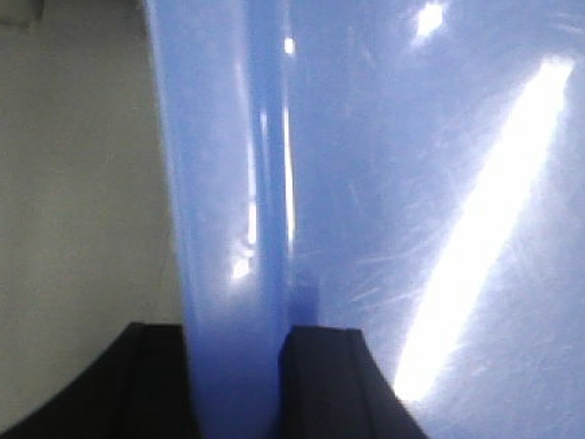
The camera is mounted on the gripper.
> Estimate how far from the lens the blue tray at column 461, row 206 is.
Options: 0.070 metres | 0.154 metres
0.154 metres
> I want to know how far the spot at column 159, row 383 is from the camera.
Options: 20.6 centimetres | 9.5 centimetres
9.5 centimetres
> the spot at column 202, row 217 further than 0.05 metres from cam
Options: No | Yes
Yes
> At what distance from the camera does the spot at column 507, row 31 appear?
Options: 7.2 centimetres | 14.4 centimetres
14.4 centimetres
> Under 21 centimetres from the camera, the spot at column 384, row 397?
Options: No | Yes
Yes
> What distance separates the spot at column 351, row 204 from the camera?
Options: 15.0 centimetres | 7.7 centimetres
15.0 centimetres
